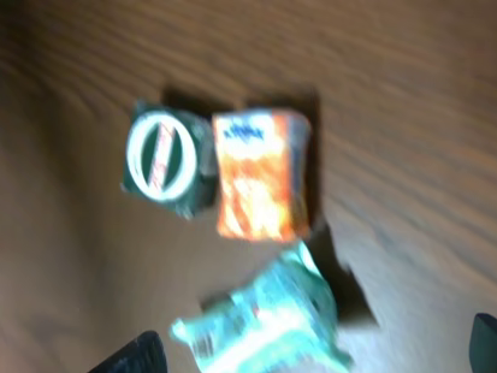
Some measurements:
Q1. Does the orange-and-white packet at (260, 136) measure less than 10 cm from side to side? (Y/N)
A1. Y

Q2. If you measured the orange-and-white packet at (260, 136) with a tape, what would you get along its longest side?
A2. roughly 7.6 cm

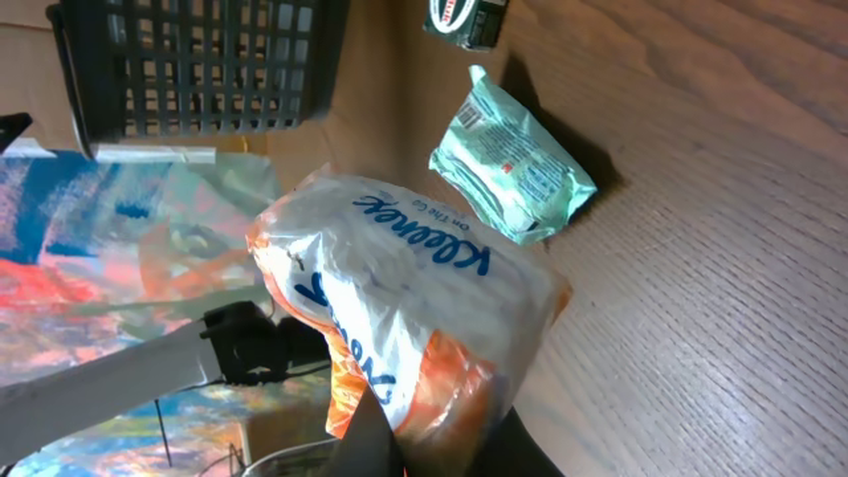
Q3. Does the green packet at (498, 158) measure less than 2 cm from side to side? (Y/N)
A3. N

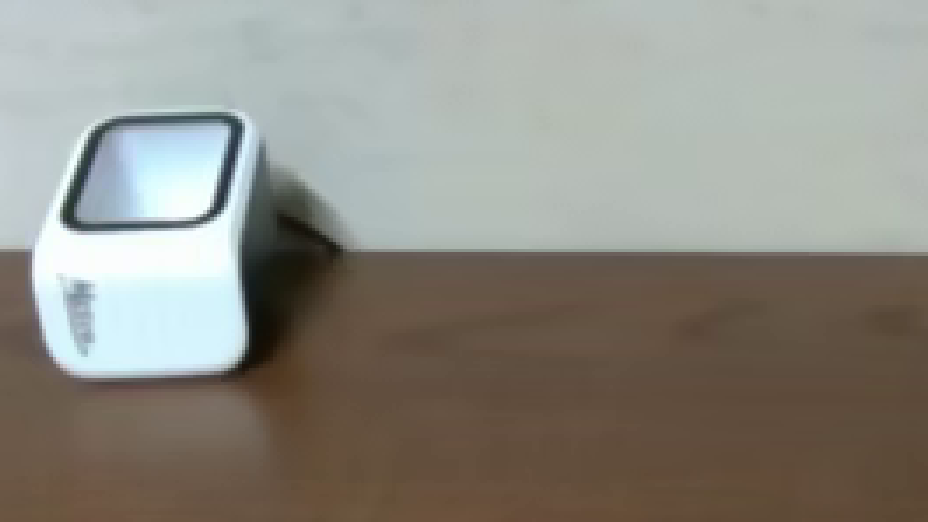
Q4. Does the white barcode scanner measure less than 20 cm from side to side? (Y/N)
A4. Y

